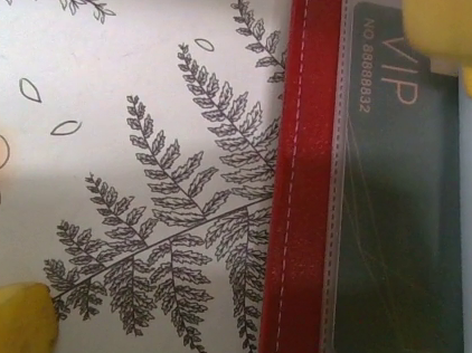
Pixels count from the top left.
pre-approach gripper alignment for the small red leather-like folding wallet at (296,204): 0.8 cm right, 1.3 cm up
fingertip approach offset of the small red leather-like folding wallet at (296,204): 1.5 cm
